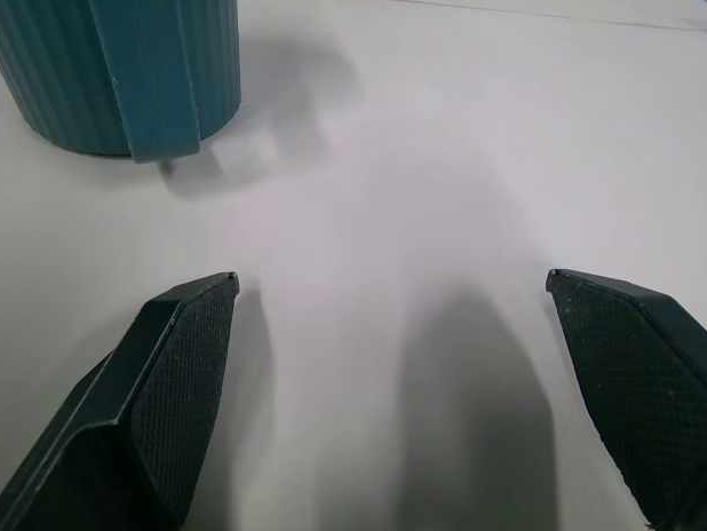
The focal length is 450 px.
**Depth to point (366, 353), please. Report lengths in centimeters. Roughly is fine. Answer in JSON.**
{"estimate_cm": 10}

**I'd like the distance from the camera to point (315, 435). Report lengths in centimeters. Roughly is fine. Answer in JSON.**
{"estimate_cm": 9}

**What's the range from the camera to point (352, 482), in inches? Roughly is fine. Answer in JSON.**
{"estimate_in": 3}

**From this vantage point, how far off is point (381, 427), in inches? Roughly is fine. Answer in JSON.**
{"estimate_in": 4}

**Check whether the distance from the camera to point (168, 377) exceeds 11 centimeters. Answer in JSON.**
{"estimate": false}

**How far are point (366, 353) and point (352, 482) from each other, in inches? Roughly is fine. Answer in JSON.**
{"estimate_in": 1}

